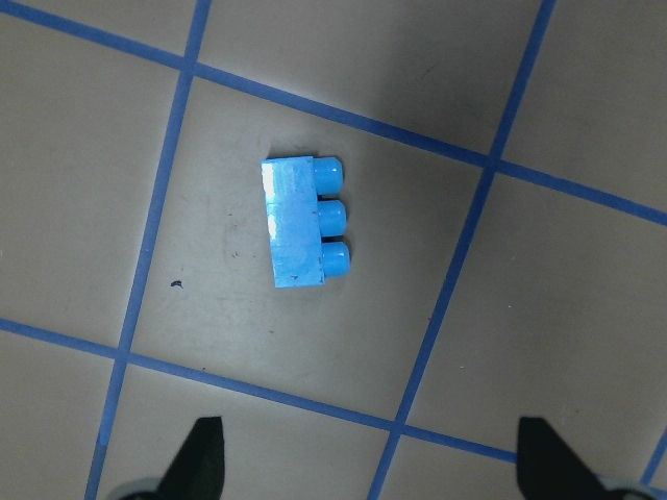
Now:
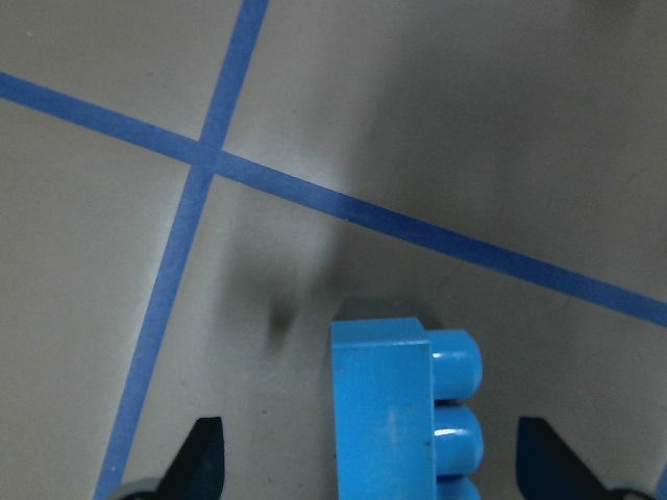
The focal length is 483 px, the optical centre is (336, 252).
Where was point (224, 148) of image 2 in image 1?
[198, 60]
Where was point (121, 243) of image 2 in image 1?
[144, 117]
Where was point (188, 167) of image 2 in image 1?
[178, 72]
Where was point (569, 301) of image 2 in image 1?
[396, 143]
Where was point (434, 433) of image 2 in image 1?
[316, 206]
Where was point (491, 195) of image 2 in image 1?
[348, 82]
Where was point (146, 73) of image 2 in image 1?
[152, 18]
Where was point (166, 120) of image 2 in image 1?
[165, 45]
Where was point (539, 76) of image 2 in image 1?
[370, 13]
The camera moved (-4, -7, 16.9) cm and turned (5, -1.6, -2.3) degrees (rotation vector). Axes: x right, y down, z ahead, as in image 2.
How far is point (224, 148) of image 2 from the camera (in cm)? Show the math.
Match in image 1: (198, 60)
Lens distortion: small
Corrected for the turn = (198, 60) rotated by (-5, 1.6, 2.3) degrees = (223, 104)
Parallax in y = 104 − 148 = -44 px
Pixels from centre = 104 − 252 = -148 px
Depth = (focal length × move down − pixels from centre × move ahead) ÷ parallax = (483 × (-7) − (-148) × 16.9) ÷ (-44) = (-3381 − (-2501.2)) ÷ (-44) = -879.8 ÷ (-44) = 20.0 cm
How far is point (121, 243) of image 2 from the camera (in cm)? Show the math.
Match in image 1: (144, 117)
Lens distortion: small
Corrected for the turn = (144, 117) rotated by (-5, 1.6, 2.3) degrees = (168, 156)
Parallax in y = 156 − 243 = -87 px
Pixels from centre = 156 − 252 = -96 px
Depth = (focal length × move down − pixels from centre × move ahead) ÷ parallax = (483 × (-7) − (-96) × 16.9) ÷ (-87) = (-3381 − (-1622.4)) ÷ (-87) = -1758.6 ÷ (-87) = 20.2 cm
